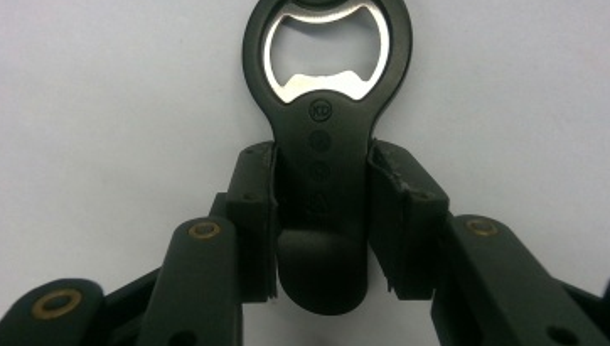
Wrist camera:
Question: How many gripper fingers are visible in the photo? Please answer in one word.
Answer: Two

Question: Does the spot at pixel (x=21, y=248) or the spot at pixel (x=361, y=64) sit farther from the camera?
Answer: the spot at pixel (x=21, y=248)

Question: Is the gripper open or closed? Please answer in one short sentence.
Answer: The gripper is closed on an object.

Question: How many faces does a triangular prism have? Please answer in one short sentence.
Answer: A triangular prism has five faces.

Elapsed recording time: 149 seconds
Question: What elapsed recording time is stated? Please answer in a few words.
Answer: 149 seconds

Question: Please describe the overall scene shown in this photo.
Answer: A black bottle opener with a shiny metal insert is positioned between the dark fingers of a gripper. The background is a plain, pale grey surface.

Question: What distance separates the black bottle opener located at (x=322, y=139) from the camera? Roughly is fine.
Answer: 3 inches

